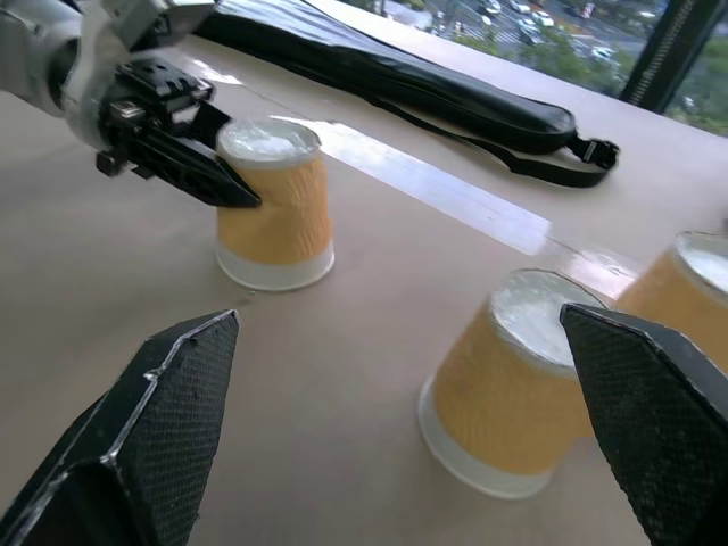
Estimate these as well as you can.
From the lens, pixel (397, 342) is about 25.4 cm away.
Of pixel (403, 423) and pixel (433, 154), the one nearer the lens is pixel (403, 423).
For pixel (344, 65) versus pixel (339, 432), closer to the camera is pixel (339, 432).
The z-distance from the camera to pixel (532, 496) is 19.9 cm.
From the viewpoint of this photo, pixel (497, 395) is 17.9 cm away.
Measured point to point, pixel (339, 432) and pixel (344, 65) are 40.5 cm apart.
